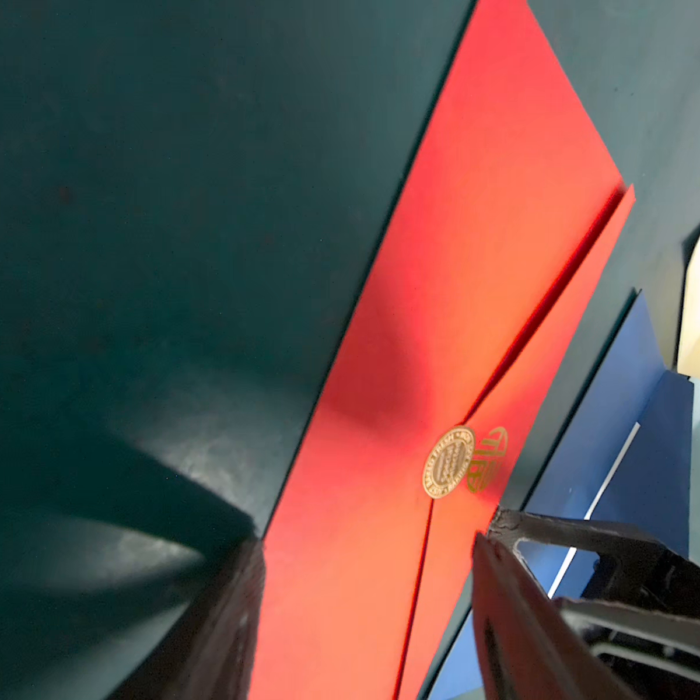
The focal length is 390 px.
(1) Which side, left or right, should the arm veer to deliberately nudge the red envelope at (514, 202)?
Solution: Right
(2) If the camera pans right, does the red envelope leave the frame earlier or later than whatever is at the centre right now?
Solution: Later
